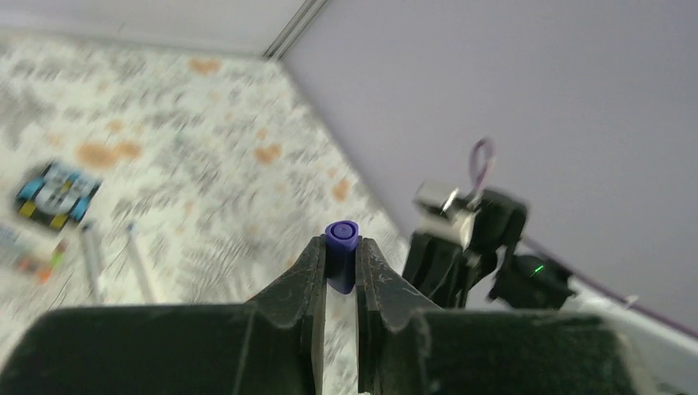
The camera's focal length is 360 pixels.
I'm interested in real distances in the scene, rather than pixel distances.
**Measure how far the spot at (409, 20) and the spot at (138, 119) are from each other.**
21 inches

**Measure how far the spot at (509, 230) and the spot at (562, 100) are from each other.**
15 inches

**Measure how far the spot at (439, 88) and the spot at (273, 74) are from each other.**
15 inches

